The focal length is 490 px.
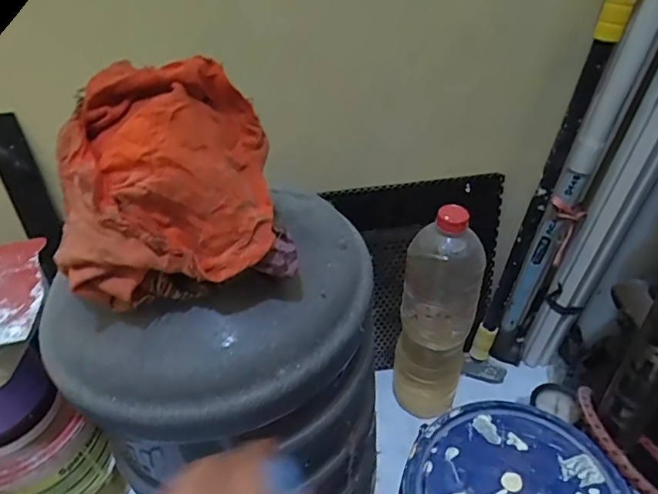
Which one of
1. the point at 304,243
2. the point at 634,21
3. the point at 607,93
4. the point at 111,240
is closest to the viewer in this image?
the point at 111,240

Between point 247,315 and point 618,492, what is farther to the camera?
point 618,492

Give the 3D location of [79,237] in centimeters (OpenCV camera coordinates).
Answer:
(-14.7, -0.5, 29.1)

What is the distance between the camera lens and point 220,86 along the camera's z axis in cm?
30.7

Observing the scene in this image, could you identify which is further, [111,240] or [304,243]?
[304,243]

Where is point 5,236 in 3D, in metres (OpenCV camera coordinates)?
(-0.468, -0.016, 0.713)

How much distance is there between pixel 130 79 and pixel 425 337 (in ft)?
1.374

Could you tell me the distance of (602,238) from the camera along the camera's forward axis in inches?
22.68

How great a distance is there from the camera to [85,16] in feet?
3.060

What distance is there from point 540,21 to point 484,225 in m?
0.244

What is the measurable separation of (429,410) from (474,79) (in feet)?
1.551

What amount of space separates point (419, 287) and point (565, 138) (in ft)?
0.709

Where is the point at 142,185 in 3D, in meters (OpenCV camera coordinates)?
(-0.103, -0.034, 0.272)

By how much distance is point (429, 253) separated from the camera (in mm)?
510

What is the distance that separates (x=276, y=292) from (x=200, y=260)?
0.195ft

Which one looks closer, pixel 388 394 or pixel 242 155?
pixel 242 155

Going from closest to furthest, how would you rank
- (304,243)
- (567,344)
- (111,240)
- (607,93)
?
(111,240) → (304,243) → (607,93) → (567,344)

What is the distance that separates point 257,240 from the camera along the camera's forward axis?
0.300 meters

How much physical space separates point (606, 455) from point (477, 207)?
0.300m

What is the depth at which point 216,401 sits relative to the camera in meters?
0.308

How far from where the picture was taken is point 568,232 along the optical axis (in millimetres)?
564

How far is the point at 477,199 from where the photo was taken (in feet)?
1.970

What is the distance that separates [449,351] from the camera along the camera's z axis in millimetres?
585
